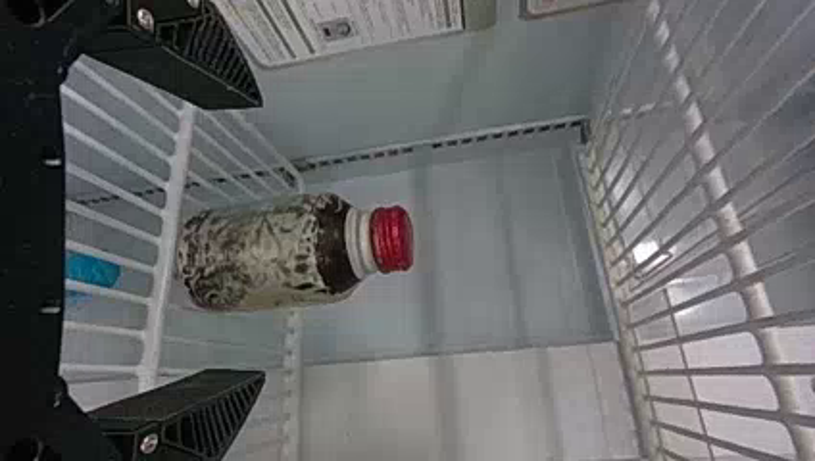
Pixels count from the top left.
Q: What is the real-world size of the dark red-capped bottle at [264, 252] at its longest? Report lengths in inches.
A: 5 inches end to end.
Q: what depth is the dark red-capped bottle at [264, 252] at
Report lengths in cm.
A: 22 centimetres, roughly.
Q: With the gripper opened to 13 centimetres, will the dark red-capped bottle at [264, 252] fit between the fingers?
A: Yes.
